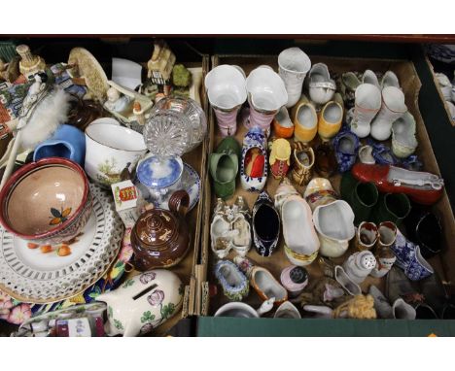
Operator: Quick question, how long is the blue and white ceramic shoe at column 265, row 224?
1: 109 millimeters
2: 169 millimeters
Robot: 1
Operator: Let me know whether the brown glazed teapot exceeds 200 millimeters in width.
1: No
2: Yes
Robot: 1
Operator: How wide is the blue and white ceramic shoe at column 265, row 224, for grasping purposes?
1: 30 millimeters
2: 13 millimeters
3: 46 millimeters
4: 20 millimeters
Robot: 3
